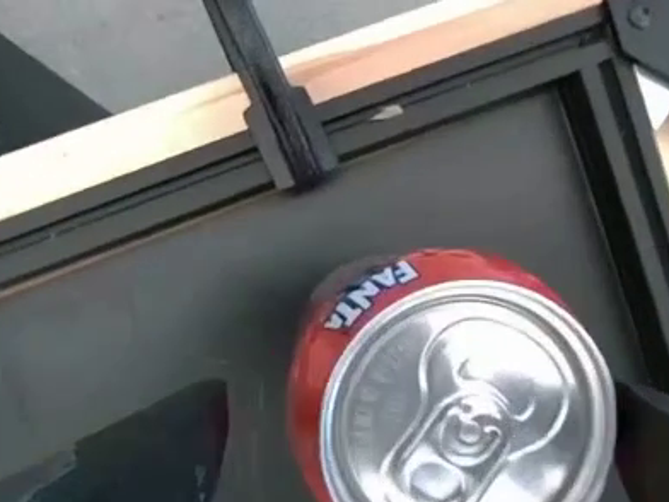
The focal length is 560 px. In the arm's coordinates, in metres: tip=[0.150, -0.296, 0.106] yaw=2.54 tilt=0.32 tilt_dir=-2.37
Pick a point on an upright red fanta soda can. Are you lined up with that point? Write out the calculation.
Upright red fanta soda can: pixel (451, 410)
Where the gripper would land: (420, 401)
Offset right in the picture ≈ 0.003 m
Offset up in the picture ≈ 0.001 m
Picture right, in the arm's axes = (cos(yaw), sin(yaw)) = (cos(2.54), sin(2.54)) = (-0.824, 0.566)
Picture up, in the arm's axes = (-sin(yaw), cos(yaw)) = (-0.566, -0.824)
Move = offset right × picture right + offset up × picture up = 0.003 × (-0.824, 0.566) + 0.001 × (-0.566, -0.824) = (-0.003, 0.001) m
New position = tip + move = (0.150, -0.296) + (-0.003, 0.001) = (0.147, -0.295) m
Distance to move = √((-0.003)² + 0.001²) = 0.003 m
Lined up (within 0.02 m)? 0.003 < 0.02, so yes
